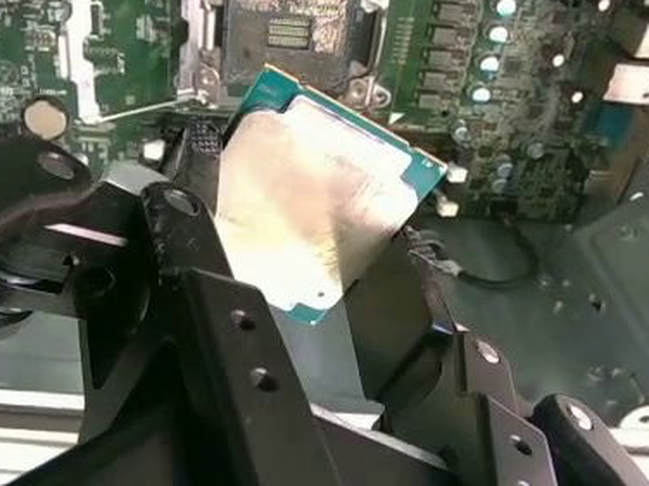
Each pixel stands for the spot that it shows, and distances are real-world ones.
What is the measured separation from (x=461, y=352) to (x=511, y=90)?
0.24 metres

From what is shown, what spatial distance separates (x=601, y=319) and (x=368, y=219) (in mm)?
184

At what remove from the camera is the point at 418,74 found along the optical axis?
0.32 m

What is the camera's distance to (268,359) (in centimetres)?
8.2

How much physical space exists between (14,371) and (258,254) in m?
0.13

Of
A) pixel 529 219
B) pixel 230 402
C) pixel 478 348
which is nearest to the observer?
pixel 230 402

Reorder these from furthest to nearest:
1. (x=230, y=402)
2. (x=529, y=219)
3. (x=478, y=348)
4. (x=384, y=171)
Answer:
(x=529, y=219)
(x=384, y=171)
(x=478, y=348)
(x=230, y=402)

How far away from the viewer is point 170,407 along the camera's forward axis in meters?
0.08

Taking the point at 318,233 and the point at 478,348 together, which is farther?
the point at 318,233

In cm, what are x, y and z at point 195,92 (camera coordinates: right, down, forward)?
(-6.0, -7.1, 31.6)

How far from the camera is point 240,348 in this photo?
0.08 meters

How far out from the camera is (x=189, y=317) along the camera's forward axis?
8.4cm

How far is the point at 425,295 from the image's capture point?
13.4 centimetres

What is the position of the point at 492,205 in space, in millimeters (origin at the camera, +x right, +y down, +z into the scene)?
(87, -19, 370)

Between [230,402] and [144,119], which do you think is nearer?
[230,402]

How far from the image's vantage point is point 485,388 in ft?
0.36

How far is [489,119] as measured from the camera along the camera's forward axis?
0.34 m

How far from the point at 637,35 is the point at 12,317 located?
283 mm

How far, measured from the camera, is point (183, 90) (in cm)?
31.1

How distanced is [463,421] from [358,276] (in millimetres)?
60

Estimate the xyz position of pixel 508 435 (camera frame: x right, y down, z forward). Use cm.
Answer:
(2.5, 2.6, 9.6)

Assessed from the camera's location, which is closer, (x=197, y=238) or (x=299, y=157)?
(x=197, y=238)

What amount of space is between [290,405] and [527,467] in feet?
0.12
